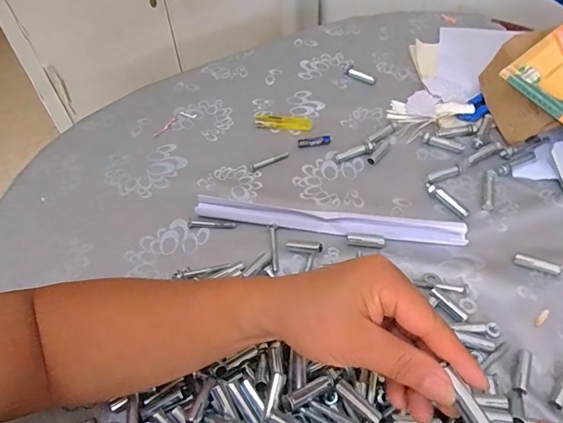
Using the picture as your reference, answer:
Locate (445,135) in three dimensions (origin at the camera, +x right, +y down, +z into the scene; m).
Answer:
(0.209, -0.096, 0.551)

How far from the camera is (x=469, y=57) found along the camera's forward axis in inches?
25.09

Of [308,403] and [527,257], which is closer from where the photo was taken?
[308,403]

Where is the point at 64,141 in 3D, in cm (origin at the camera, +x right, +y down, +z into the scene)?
(-30.2, -9.7, 57.1)

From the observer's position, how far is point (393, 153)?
54.3cm

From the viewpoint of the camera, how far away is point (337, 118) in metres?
0.58

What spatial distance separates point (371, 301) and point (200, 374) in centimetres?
17.8

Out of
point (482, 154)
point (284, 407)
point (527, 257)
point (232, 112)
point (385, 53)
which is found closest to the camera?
point (284, 407)

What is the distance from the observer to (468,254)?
45.1 cm

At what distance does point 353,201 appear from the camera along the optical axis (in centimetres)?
49.9

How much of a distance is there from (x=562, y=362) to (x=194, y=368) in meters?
0.32

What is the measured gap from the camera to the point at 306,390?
32.8cm

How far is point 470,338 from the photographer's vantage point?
39.3cm

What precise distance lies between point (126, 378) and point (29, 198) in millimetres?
311

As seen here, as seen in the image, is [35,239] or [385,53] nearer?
[35,239]

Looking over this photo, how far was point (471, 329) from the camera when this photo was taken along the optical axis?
1.300 feet

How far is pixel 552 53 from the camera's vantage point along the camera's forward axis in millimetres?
525

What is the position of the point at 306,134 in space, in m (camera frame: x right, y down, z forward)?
(0.034, -0.104, 0.569)

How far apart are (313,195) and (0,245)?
1.208 ft

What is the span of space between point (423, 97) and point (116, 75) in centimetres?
95.5

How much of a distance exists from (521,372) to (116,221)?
438mm

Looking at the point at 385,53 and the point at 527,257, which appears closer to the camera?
the point at 527,257

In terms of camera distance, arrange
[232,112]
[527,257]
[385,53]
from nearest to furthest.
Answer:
[527,257] → [232,112] → [385,53]
